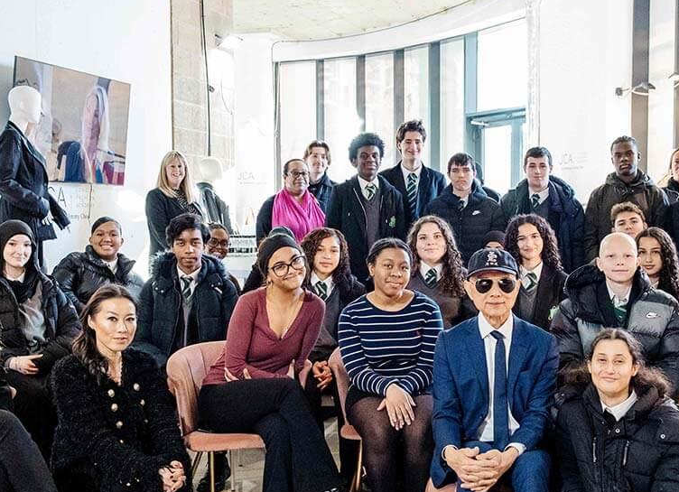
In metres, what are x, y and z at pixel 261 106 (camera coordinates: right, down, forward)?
(-1.26, -2.27, 14.62)

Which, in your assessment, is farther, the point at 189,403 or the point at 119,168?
the point at 119,168

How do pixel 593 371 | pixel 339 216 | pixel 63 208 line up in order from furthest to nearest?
pixel 63 208
pixel 339 216
pixel 593 371

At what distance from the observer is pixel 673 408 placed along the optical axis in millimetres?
2797

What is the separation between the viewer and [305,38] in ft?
48.0

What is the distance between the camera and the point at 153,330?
4.29 metres

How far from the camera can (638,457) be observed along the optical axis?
2.75m

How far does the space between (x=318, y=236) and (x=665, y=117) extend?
6.47 m

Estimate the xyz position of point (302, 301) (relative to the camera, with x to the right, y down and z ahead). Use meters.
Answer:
(-0.16, 0.24, 3.84)

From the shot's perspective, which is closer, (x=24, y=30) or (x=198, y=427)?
(x=198, y=427)

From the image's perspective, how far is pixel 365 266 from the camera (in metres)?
5.13

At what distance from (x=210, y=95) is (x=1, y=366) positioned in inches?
194

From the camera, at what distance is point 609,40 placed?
9.86 m

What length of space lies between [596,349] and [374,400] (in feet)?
3.11

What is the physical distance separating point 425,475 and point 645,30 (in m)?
7.86

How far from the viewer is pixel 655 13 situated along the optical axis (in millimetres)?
9587

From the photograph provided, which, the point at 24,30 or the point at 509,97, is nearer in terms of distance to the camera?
the point at 24,30

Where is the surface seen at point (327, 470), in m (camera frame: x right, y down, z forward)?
(-0.04, 0.83, 3.25)

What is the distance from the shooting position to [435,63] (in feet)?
44.2

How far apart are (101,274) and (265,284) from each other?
1.34 metres

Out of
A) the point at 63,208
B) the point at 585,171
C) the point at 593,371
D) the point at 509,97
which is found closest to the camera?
the point at 593,371

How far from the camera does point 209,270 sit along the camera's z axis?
14.4ft

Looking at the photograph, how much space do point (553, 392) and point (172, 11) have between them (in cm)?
554
